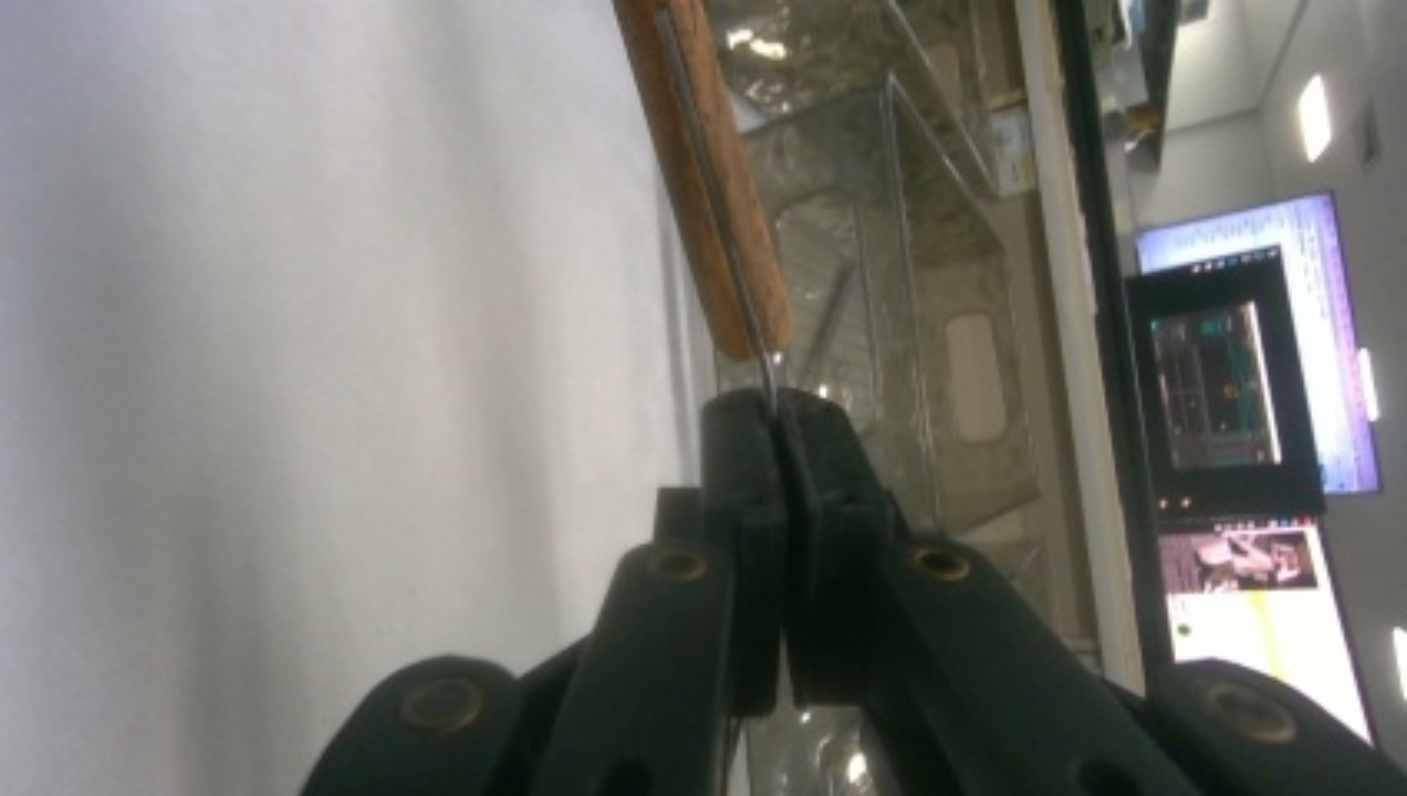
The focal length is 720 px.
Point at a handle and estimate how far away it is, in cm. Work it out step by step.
Pixel: (721, 217)
Edges: (669, 184), (745, 161)
Apparent size = √((745 - 669)² + (184 - 161)²) = 79 px
Physical size ≈ 1.1 cm
Depth = focal length × physical size / apparent size = 720 × 1.1 / 79 = 10.0 cm
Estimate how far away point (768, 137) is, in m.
0.257
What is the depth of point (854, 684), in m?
0.080
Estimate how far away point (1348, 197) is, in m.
3.256
